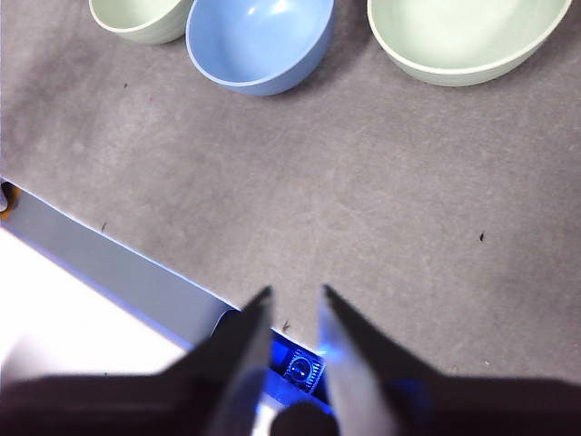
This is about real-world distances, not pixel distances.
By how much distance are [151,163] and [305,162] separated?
167 millimetres

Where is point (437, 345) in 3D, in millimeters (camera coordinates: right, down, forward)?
(99, 91, 291)

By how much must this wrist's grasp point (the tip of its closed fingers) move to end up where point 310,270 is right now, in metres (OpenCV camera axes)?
(0.010, 0.018, 0.202)

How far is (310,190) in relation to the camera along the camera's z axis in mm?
352

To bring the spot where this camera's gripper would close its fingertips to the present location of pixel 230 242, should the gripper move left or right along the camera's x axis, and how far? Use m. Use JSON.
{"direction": "left", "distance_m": 0.060}

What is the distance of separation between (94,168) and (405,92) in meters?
0.327

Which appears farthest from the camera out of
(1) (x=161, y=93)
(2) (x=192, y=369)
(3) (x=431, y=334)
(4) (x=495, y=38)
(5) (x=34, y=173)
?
(5) (x=34, y=173)

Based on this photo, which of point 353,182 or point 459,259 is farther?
point 353,182

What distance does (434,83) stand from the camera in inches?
12.34

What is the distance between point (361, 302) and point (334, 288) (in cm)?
2.4

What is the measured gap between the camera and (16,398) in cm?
5.3

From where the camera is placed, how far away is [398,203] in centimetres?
32.3

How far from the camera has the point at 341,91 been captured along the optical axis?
0.364 meters

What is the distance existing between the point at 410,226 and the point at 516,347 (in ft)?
0.352

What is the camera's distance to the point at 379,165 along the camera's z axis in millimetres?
336

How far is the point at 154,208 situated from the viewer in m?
0.402

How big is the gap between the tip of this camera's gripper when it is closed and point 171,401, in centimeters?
7.6

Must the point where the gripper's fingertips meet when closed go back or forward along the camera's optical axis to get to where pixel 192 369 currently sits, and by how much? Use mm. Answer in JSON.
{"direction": "back", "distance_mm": 53}

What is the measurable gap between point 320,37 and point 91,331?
1.112 ft

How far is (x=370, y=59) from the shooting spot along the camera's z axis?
0.361 metres

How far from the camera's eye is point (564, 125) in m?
0.295

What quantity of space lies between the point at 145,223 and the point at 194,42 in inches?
6.93

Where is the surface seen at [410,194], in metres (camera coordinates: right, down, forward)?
(0.089, -0.017, 0.322)

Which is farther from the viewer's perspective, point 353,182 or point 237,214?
point 237,214

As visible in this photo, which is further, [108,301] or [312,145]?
[108,301]

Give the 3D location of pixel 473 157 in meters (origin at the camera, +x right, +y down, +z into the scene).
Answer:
(0.133, -0.045, 0.312)

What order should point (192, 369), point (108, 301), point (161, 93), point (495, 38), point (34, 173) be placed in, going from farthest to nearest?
point (34, 173), point (161, 93), point (108, 301), point (495, 38), point (192, 369)
